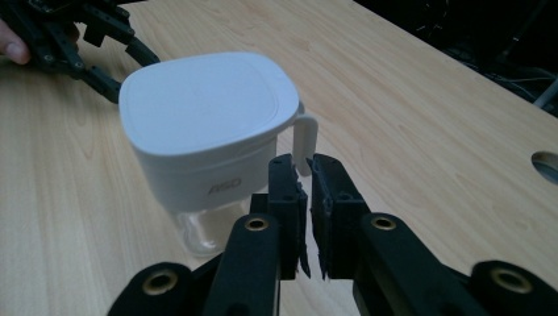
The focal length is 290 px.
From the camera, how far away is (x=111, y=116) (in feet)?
0.956

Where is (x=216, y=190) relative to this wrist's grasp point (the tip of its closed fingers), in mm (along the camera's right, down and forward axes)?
(-40, 8, 33)

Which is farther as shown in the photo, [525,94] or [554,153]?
[525,94]

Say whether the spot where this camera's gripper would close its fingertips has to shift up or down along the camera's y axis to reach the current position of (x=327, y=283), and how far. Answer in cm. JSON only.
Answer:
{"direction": "down", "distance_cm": 7.9}

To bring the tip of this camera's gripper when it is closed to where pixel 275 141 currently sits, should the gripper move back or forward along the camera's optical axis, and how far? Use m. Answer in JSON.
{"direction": "forward", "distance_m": 0.033}

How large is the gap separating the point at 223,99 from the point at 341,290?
5.94 inches

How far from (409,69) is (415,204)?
217 mm

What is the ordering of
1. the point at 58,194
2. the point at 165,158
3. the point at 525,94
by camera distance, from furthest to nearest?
the point at 525,94 > the point at 58,194 > the point at 165,158

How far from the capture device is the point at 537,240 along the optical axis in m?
0.228

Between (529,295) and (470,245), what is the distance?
8.02 inches

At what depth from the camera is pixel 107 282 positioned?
0.190m

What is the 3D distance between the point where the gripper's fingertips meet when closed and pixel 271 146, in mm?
39

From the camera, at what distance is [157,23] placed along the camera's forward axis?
1.387 ft

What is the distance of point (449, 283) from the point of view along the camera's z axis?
0.173ft

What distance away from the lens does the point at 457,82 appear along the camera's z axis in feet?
1.202

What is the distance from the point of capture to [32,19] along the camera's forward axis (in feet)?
0.843

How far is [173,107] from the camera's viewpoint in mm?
136

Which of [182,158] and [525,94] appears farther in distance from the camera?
[525,94]

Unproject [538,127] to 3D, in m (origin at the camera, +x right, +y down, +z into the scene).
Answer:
(0.293, -0.036, 0.318)

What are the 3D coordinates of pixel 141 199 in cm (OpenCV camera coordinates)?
(-11.1, 3.3, 23.2)

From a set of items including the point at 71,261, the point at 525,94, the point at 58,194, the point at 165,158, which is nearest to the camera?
the point at 165,158

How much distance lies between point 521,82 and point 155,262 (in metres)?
1.927

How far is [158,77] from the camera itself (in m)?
0.150

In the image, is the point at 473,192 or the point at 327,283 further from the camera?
the point at 473,192

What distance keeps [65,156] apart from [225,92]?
0.657ft

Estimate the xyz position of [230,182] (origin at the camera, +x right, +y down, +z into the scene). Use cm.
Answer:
(-2.4, 1.2, 14.5)

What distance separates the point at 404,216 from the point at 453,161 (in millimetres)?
91
